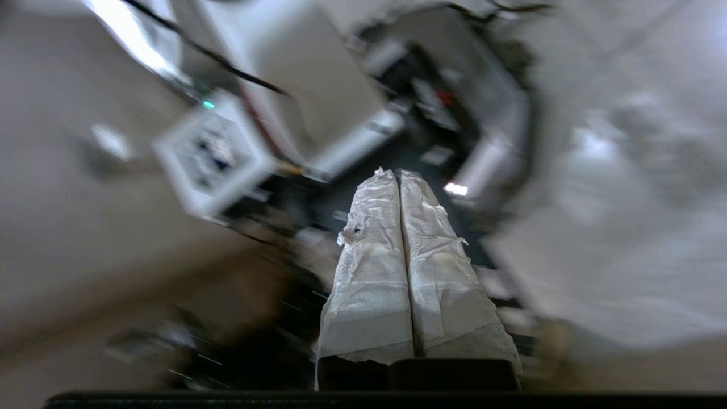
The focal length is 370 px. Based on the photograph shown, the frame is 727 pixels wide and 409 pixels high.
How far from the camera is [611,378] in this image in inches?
33.57

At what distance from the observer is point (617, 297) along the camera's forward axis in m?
0.833

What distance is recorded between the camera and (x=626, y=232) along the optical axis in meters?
0.789

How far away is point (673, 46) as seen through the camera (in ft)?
2.182

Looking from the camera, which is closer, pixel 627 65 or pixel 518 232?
pixel 627 65

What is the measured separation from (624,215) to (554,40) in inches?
16.13

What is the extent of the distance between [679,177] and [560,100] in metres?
0.273

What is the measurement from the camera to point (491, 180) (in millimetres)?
727

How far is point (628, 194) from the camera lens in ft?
2.526

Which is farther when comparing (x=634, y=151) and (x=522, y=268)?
(x=522, y=268)

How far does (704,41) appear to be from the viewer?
63.7cm

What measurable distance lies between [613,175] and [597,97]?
0.170 m

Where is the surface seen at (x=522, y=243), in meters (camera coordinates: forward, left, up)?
(0.964, -0.417, -0.102)

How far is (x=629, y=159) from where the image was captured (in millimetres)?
753

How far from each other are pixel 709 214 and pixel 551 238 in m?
0.296

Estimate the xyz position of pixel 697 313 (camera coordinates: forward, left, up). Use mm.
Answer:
(739, -678, -221)

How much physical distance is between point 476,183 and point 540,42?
36.6 centimetres

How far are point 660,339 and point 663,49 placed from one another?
60.1 centimetres

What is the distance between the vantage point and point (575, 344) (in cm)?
92.9

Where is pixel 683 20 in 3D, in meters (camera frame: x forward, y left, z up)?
(0.648, -0.569, 0.328)

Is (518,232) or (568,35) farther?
(518,232)
